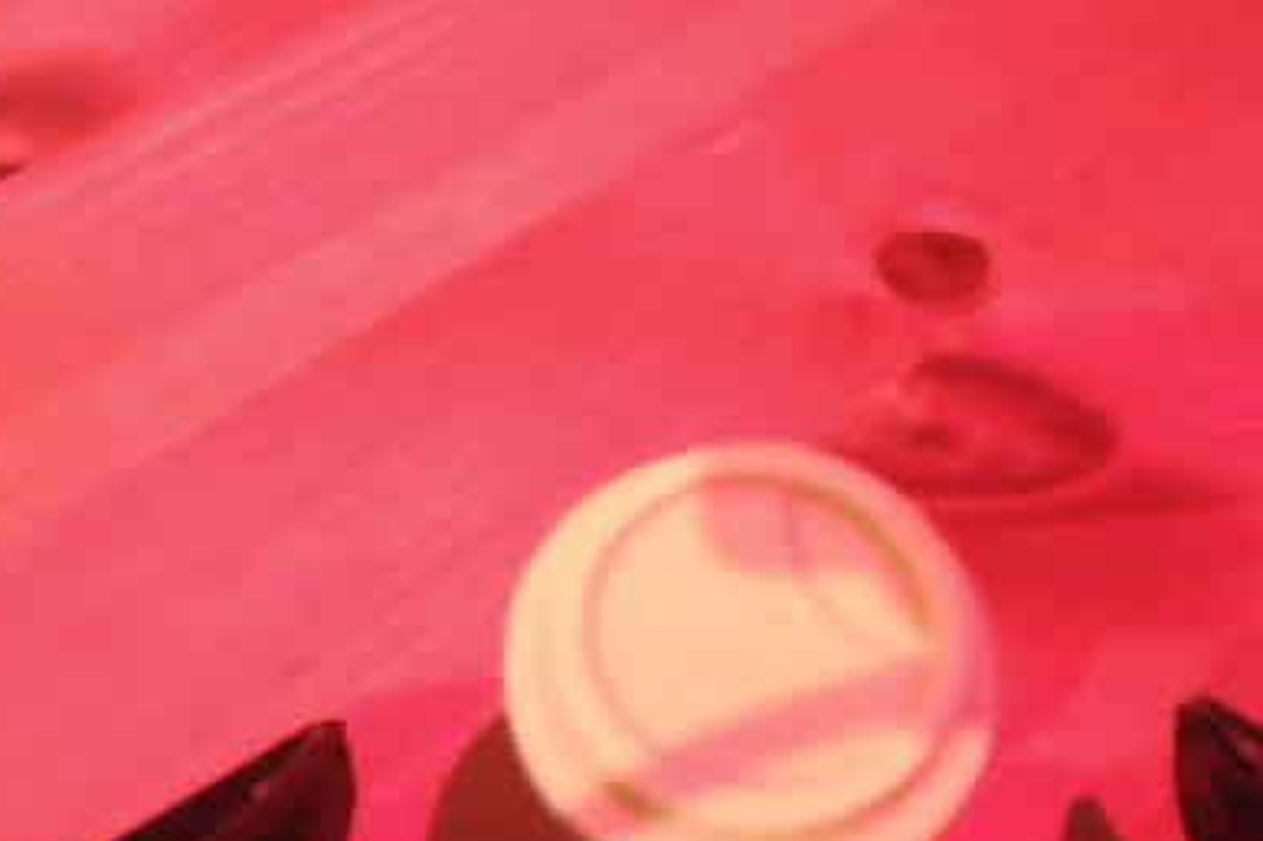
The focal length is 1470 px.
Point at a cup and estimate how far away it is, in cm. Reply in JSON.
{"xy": [747, 643], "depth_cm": 10.4}
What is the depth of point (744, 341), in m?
0.18
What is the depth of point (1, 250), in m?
0.18
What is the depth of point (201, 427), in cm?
16.6
